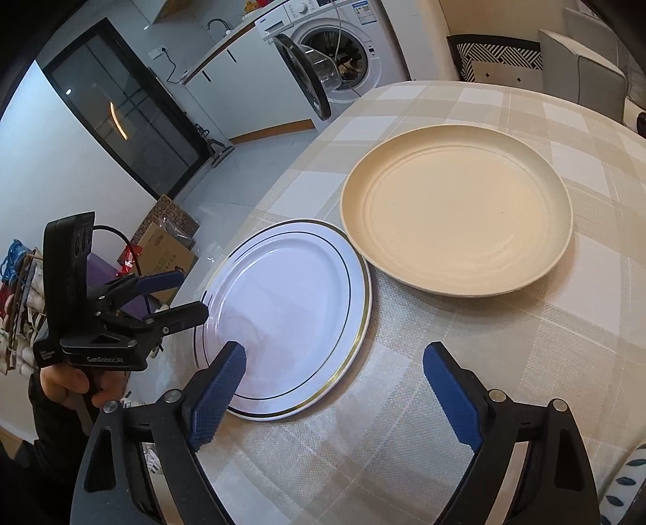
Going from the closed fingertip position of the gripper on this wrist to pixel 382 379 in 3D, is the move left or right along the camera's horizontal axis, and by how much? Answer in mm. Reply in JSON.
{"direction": "right", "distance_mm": 30}

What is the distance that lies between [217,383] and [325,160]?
0.984 ft

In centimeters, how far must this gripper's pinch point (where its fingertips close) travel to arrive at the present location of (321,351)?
4.7

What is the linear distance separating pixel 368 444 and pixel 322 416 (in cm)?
3.7

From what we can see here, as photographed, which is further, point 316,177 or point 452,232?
point 316,177

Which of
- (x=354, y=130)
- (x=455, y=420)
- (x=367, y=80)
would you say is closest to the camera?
(x=455, y=420)

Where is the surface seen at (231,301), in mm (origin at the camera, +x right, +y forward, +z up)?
(-102, 232, -22)

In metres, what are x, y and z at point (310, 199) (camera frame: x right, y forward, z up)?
(-0.027, 0.270, 0.090)

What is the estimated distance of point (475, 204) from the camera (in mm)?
178

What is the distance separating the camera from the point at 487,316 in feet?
0.457

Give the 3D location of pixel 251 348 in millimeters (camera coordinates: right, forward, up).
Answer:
(-71, 198, -59)

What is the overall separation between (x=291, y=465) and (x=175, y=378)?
172 millimetres

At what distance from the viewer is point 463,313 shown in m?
0.148

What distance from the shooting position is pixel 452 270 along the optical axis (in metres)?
0.164

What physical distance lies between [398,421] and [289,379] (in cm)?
8.4

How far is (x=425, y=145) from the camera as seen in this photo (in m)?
0.226

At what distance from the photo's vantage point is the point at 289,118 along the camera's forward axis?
1.382 metres

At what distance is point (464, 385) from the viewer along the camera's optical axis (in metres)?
0.074

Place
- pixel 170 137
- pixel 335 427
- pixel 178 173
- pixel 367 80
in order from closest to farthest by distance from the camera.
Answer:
pixel 335 427 → pixel 367 80 → pixel 170 137 → pixel 178 173

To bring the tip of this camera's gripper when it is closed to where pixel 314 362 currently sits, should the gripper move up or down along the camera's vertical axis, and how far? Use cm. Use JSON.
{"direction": "down", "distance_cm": 2.3}

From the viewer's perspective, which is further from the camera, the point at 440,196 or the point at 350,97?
the point at 350,97

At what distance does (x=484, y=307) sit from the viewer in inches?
5.64

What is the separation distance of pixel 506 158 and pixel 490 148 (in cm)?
2.1

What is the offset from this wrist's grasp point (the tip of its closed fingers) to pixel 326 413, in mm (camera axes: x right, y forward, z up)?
(-7, 21, -54)

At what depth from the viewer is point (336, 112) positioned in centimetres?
107.4

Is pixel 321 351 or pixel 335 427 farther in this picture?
pixel 321 351

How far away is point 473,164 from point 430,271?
128mm
